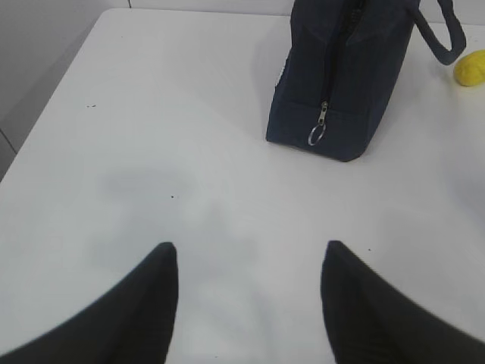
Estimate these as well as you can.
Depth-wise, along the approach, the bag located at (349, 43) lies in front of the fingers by 8.9 in.
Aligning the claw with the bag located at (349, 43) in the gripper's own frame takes 3.3 in right and 2.4 in up.
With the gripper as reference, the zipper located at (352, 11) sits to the right.
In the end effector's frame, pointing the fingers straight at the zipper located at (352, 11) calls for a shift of 3.5 in right and 3.4 in up.
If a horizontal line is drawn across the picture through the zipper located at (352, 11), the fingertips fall below it.
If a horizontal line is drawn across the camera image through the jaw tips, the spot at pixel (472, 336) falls below it.
